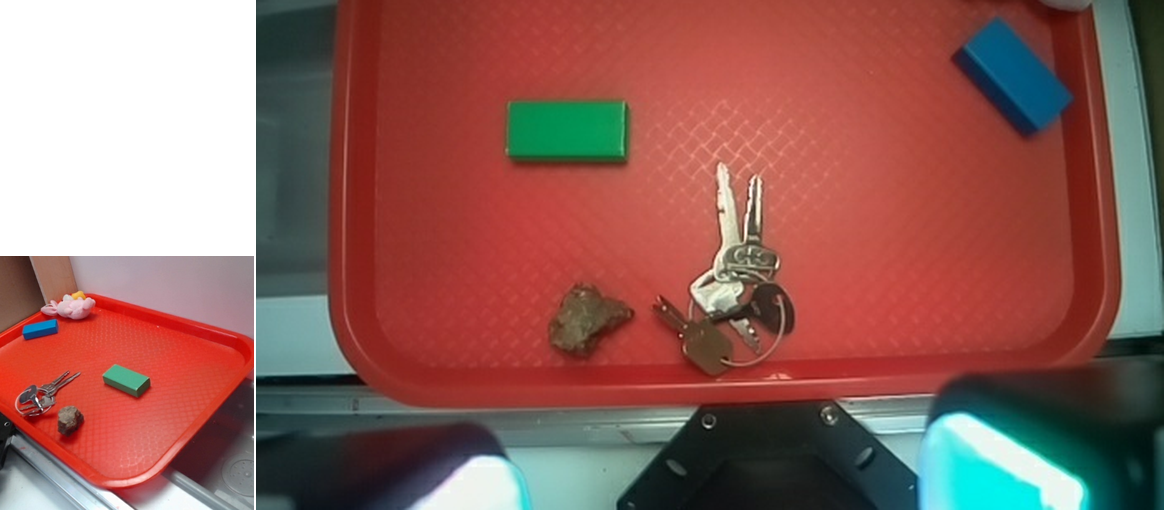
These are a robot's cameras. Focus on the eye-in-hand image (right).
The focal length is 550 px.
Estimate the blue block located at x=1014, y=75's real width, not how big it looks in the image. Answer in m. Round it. 0.04
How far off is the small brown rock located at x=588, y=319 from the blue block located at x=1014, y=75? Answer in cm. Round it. 25
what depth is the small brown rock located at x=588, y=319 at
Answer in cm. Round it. 26
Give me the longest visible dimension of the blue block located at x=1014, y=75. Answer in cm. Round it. 6
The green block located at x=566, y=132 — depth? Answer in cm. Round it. 28
